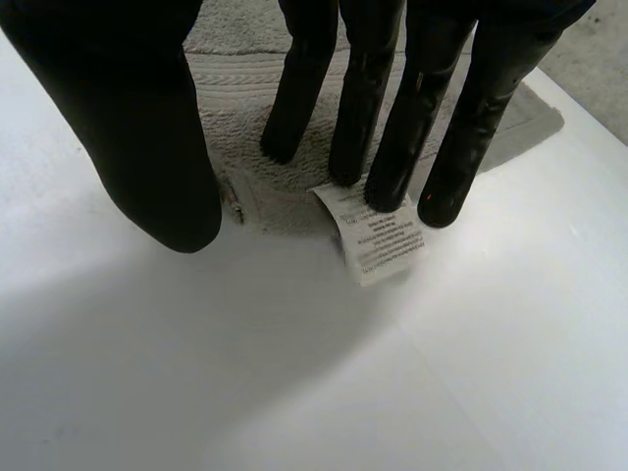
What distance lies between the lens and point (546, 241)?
35.0cm

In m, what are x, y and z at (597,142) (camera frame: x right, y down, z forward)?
(0.353, -0.110, 0.471)

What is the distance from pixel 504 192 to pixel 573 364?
158 millimetres

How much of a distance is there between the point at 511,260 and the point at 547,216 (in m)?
0.081

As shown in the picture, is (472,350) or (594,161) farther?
(594,161)

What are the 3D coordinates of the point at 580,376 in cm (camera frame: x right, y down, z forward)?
(20.0, 10.7, 28.4)

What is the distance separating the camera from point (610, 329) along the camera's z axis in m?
0.318

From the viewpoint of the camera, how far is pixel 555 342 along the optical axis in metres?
0.294

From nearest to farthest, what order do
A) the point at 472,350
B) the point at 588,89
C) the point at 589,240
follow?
1. the point at 472,350
2. the point at 589,240
3. the point at 588,89

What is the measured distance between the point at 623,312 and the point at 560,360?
101 millimetres

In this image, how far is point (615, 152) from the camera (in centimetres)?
47.3

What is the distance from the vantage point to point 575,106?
506 mm

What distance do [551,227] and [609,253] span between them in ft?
0.214

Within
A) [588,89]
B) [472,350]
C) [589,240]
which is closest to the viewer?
[472,350]

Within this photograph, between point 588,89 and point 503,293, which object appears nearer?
point 503,293

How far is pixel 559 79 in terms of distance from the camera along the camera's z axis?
0.528 m

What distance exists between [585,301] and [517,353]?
0.100 m

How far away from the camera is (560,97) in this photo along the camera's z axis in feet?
1.663

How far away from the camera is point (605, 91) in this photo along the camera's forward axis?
19.68 inches

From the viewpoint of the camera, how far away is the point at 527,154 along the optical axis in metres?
0.406

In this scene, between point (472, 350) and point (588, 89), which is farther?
point (588, 89)

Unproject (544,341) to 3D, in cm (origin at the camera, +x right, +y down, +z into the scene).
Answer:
(17.8, 8.4, 29.2)

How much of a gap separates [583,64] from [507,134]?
21.6 cm
